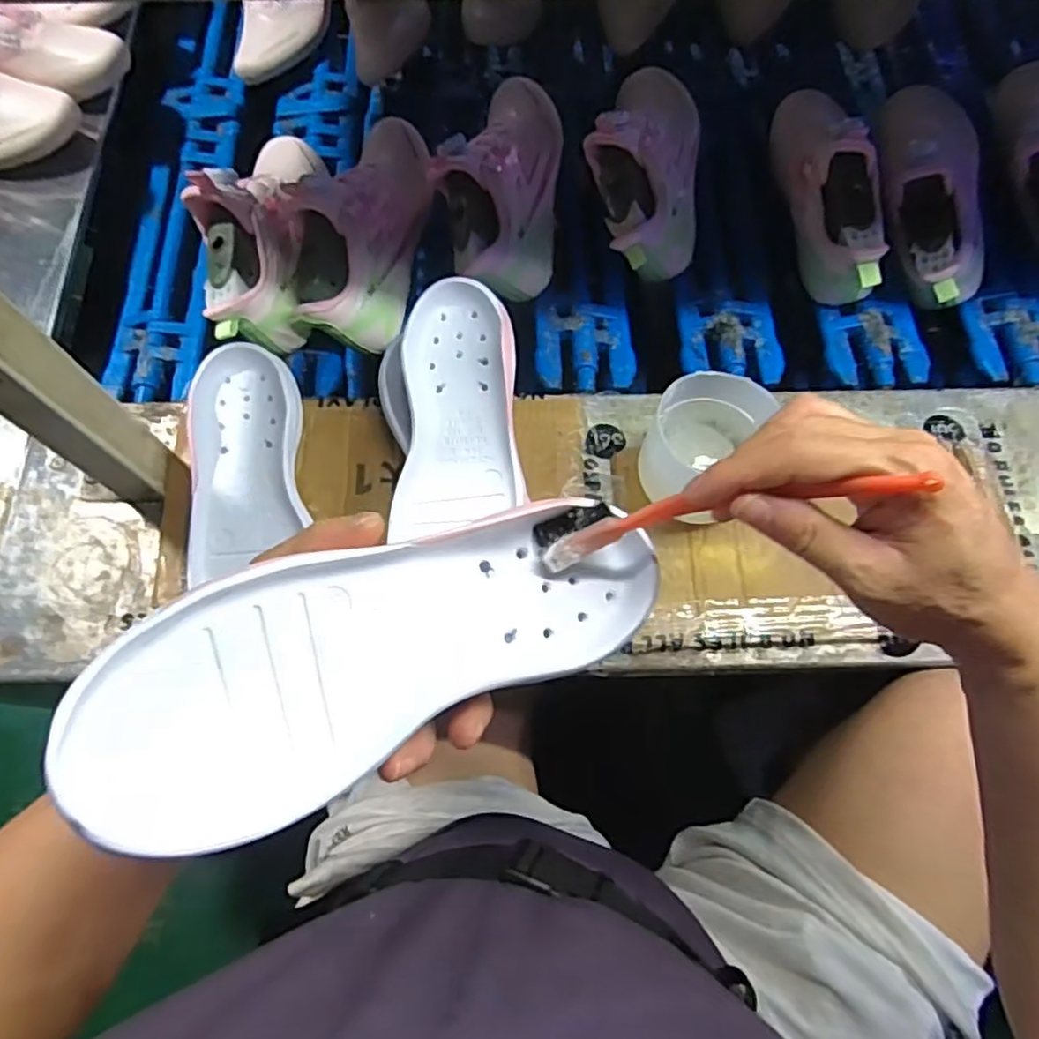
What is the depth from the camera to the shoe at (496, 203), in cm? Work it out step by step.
Edges: (523, 77), (506, 300)
Real span across the line of sight ≈ 22.1 cm
Span in pixels = √((523 - 506)² + (300 - 77)²) = 224 px
Focal length ≈ 670 px
Depth = focal length × real span / span in pixels = 670 × 22.1 / 224 = 66.1 cm
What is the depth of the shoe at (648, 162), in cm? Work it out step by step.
Edges: (657, 67), (646, 281)
Real span across the line of sight ≈ 21.6 cm
Span in pixels = √((657 - 646)² + (281 - 67)²) = 214 px
Depth = focal length × real span / span in pixels = 670 × 21.6 / 214 = 67.6 cm
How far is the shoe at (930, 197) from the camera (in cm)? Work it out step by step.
Edges: (920, 85), (948, 307)
Real span across the line of sight ≈ 22.0 cm
Span in pixels = √((948 - 920)² + (307 - 85)²) = 224 px
Depth = focal length × real span / span in pixels = 670 × 22.0 / 224 = 65.8 cm
